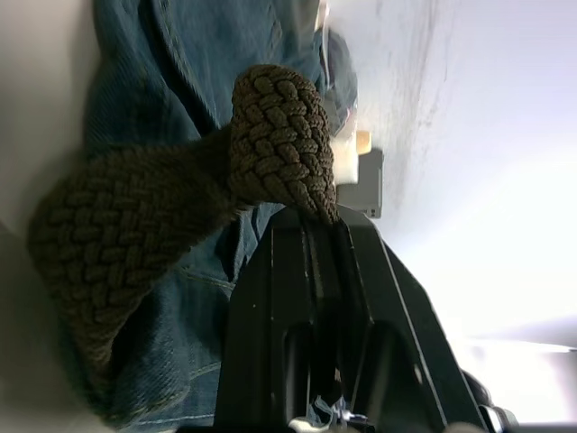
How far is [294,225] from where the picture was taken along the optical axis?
77 millimetres

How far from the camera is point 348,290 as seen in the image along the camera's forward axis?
0.213 ft

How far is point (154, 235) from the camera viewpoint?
84 mm

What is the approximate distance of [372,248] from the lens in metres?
0.07

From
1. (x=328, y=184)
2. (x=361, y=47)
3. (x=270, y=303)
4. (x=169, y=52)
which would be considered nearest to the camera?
(x=270, y=303)

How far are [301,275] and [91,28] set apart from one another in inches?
4.58

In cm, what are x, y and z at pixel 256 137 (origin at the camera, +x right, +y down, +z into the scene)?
(-0.7, -1.8, 8.2)

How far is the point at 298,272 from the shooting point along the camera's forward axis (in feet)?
0.22

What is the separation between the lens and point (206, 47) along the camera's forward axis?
18.7cm

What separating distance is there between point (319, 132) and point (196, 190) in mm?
34

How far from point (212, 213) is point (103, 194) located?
25 mm

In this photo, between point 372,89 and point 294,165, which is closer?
point 294,165

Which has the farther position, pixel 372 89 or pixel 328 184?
pixel 372 89

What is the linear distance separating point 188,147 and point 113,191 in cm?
2.4

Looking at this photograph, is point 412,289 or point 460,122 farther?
point 460,122

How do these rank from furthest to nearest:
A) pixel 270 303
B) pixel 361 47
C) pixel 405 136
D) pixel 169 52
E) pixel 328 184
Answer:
pixel 405 136 > pixel 361 47 > pixel 169 52 > pixel 328 184 > pixel 270 303

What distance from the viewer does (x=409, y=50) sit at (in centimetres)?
66.1

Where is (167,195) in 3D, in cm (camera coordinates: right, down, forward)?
(-2.9, -0.5, 8.7)

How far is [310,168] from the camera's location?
81 mm

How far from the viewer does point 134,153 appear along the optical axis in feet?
0.30

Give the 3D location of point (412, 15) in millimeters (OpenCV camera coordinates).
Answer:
(214, -343, 608)

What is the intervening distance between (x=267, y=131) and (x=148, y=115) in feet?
0.24
